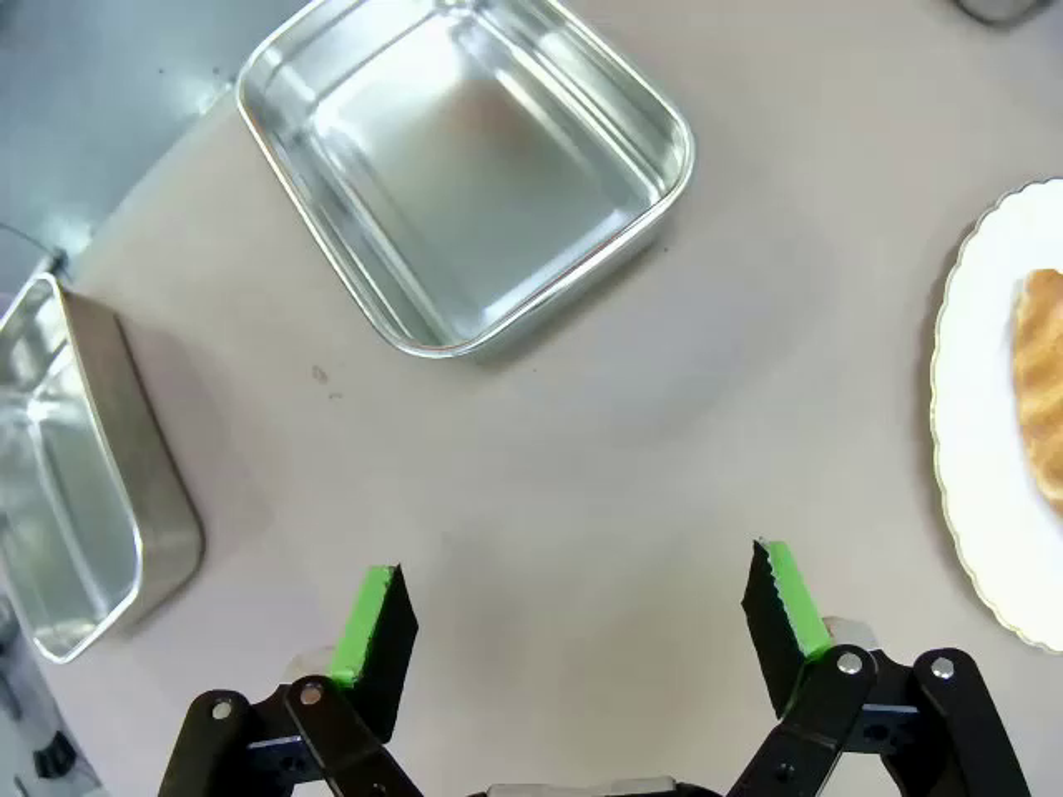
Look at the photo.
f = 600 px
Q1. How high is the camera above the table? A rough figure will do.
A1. 0.24 m

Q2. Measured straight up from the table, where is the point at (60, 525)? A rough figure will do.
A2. 0.00 m

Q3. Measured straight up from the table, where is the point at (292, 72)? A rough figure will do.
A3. 0.04 m

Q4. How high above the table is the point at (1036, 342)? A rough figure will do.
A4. 0.02 m

